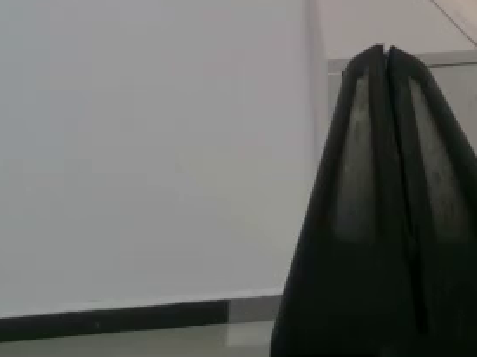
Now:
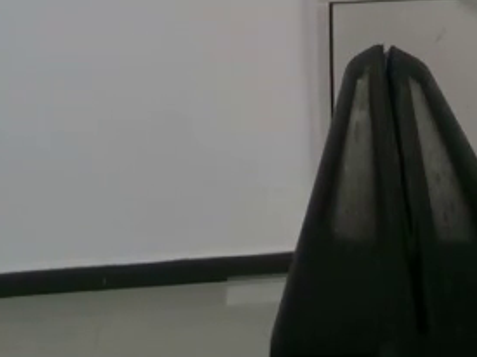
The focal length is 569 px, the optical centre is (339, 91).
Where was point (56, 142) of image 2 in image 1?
[41, 187]
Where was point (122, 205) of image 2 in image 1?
[114, 249]
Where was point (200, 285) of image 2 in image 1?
[199, 328]
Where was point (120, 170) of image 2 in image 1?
[111, 215]
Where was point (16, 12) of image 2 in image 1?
out of view
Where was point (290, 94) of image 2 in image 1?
[294, 134]
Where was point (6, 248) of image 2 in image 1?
out of view
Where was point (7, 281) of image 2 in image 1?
out of view
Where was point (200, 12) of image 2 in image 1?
[195, 50]
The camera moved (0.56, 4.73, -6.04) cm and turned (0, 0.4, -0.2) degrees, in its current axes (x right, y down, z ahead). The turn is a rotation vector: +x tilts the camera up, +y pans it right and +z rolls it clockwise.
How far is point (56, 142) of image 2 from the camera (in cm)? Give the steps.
In image 1: (41, 187)
Lens distortion: small
Corrected for the turn = (41, 187) rotated by (0, -0.4, 0.2) degrees = (36, 186)
Shift in y = 186 - 142 = 44 px
Pixels from centre = 186 - 91 = 95 px
Depth = (focal length * move down - pixels from centre * move ahead) / shift = (569 * 4.73 - 95 * (-6.04)) / 44 = (2691.37 - (-573.8)) / 44 = 3265.17 / 44 = 74.2 cm
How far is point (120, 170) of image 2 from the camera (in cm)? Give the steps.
In image 1: (111, 215)
Lens distortion: small
Corrected for the turn = (111, 215) rotated by (0, -0.4, 0.2) degrees = (106, 215)
Shift in y = 215 - 170 = 45 px
Pixels from centre = 215 - 91 = 124 px
Depth = (focal length * move down - pixels from centre * move ahead) / shift = (569 * 4.73 - 124 * (-6.04)) / 45 = (2691.37 - (-748.96)) / 45 = 3440.33 / 45 = 76.5 cm
